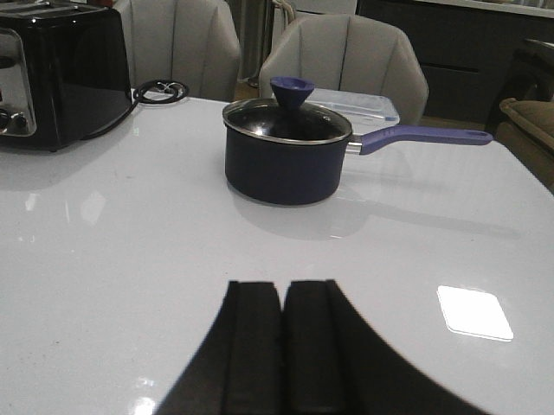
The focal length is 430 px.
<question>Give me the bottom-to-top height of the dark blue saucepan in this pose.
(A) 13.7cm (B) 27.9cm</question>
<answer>A</answer>
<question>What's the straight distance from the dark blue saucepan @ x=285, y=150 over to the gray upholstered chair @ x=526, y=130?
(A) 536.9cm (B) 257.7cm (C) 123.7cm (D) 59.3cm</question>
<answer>C</answer>
